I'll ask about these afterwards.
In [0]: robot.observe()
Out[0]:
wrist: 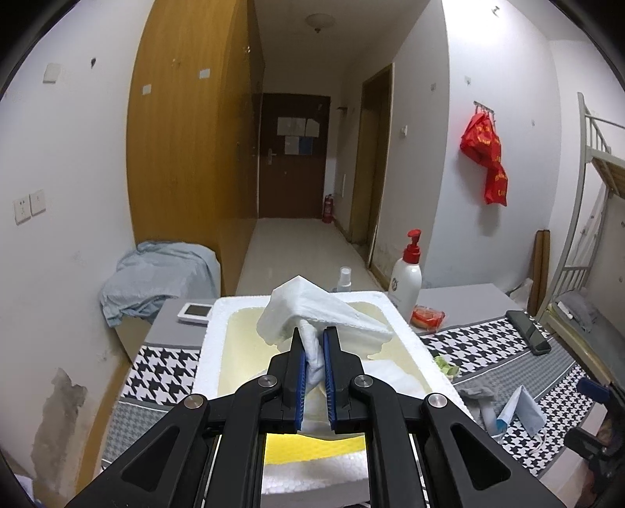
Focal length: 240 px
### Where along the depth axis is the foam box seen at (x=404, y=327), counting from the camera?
about 19.9 cm

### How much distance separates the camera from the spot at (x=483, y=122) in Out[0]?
about 97.3 cm

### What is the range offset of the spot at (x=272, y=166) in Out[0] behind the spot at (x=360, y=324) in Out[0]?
about 335.0 cm

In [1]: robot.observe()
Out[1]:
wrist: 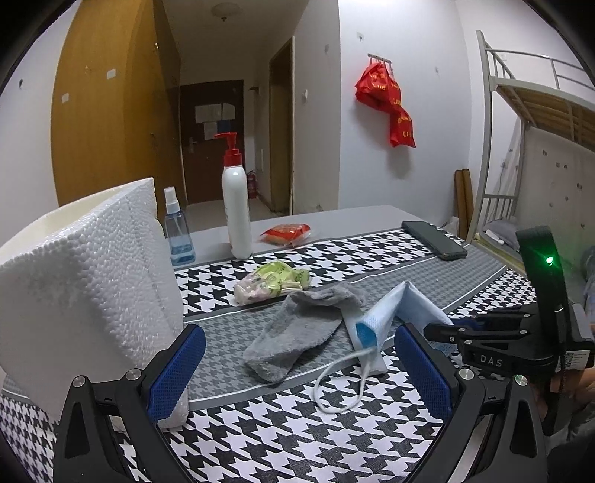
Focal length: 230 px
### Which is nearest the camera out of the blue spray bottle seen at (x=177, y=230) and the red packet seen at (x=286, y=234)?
the blue spray bottle

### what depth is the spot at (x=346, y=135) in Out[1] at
about 123.7 cm

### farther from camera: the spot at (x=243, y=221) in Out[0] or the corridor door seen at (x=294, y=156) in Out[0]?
the corridor door seen at (x=294, y=156) in Out[0]

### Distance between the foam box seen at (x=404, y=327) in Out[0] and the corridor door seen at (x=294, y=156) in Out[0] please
about 375.9 cm

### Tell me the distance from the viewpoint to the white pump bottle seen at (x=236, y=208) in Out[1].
about 32.3 cm

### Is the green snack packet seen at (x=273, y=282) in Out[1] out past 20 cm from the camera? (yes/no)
yes

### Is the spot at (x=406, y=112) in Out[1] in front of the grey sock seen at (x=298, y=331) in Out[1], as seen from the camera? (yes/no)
no

